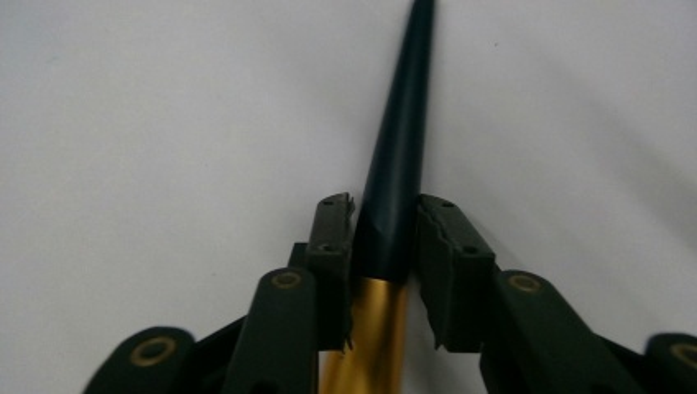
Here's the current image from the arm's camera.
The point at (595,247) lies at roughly 11.0 cm from the camera.
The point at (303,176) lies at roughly 11.7 cm from the camera.
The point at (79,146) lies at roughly 12.2 cm from the camera.
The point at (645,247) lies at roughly 11.0 cm from the camera.
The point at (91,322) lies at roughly 11.0 cm from the camera.
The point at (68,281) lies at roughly 11.3 cm from the camera.
